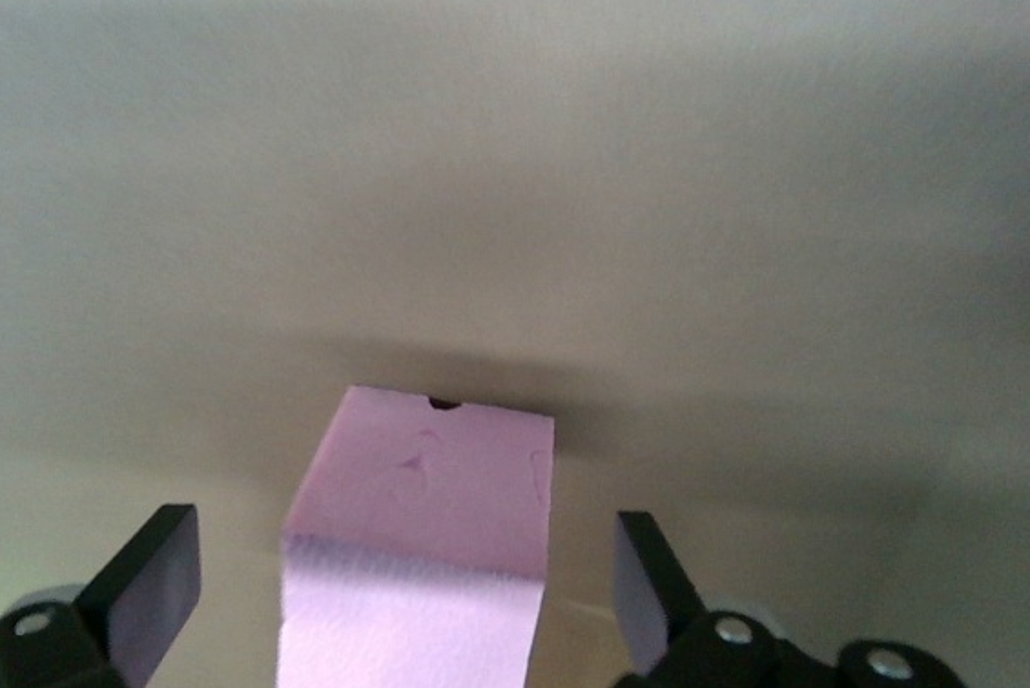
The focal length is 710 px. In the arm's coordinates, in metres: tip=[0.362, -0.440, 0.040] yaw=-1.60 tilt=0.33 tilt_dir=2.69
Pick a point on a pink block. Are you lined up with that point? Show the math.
Pink block: pixel (420, 546)
Going straight down, the gripper lands at: (408, 547)
Gap right in the picture ≈ 0.004 m
Gap up in the picture ≈ 0.007 m
Picture right, in the arm's axes = (cos(yaw), sin(yaw)) = (cos(-1.60), sin(-1.60)) = (-0.029, -1.000)
Picture up, in the arm's axes = (-sin(yaw), cos(yaw)) = (1.000, -0.029)
Move = gap right × picture right + gap up × picture up = 0.004 × (-0.029, -1.000) + 0.007 × (1.000, -0.029) = (0.007, -0.004) m
Target = tip + move = (0.362, -0.440) + (0.007, -0.004) = (0.369, -0.444) m
Length of the move = √(0.007² + (-0.004)²) = 0.008 m
Lined up (within 0.02 m)? 0.008 < 0.02, so yes
